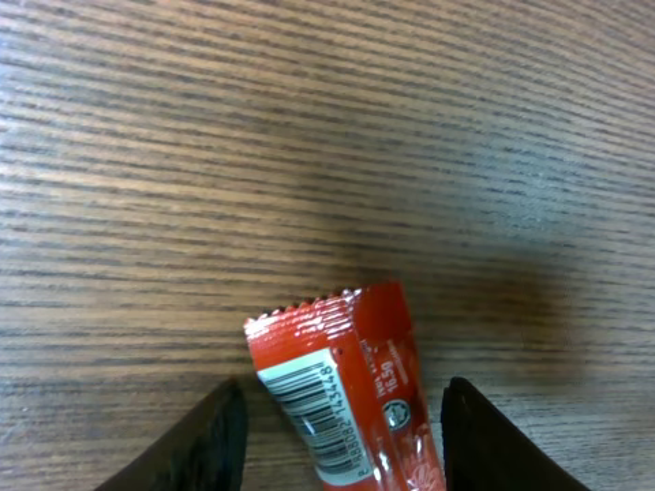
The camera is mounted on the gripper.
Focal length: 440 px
How far away from the viewer does pixel column 491, row 278 sit? (Unit: inches)
=> 4.4
Estimate the true distance between pixel column 48, row 220 and pixel column 29, row 97. (Unit: inches)
=> 0.8
Determine the distance from pixel column 160, row 298 to pixel column 464, row 107. (Unit: inches)
=> 3.0
distance camera pixel column 464, row 107
(Unit: inches)
=> 3.9
From where this photo was taken, how far away is pixel column 160, row 298? (Unit: inches)
=> 3.6
Quick one: depth of pixel column 373, row 254? (Unit: inches)
=> 4.0
